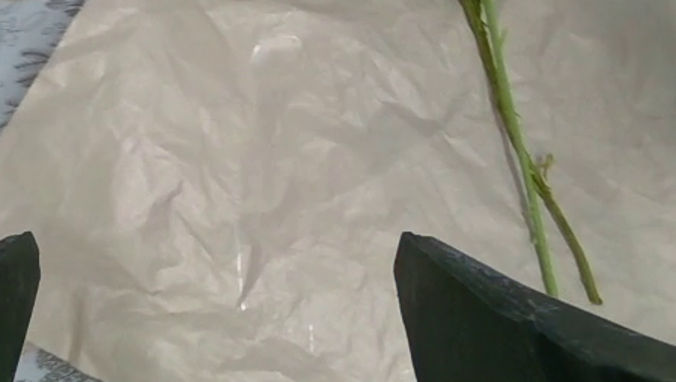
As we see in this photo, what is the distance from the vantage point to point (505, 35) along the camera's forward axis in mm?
482

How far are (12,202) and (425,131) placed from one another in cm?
26.1

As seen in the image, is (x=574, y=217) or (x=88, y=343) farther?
(x=574, y=217)

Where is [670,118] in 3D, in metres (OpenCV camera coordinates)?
(0.232, -0.053, 0.506)

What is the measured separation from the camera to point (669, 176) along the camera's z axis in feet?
1.61

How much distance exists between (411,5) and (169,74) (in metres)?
0.18

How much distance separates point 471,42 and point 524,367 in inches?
15.89

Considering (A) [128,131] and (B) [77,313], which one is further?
(A) [128,131]

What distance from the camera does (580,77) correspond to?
1.612ft

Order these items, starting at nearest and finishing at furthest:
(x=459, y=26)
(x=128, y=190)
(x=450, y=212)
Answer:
(x=128, y=190), (x=450, y=212), (x=459, y=26)

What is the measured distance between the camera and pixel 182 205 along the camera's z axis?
1.210ft

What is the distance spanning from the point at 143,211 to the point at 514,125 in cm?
25.2

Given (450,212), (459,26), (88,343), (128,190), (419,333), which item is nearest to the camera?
(419,333)

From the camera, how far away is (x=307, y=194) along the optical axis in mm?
401

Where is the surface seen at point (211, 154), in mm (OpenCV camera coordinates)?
(-77, -22, 385)

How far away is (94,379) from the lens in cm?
33.3

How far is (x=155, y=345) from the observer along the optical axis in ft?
1.12

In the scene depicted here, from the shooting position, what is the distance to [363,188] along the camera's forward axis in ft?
1.36

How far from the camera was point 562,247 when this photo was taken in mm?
448

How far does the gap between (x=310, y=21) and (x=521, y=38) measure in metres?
0.16

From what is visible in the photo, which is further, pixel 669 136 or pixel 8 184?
pixel 669 136

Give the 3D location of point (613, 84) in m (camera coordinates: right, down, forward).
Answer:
(0.192, -0.076, 0.498)

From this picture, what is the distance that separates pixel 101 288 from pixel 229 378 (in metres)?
0.09
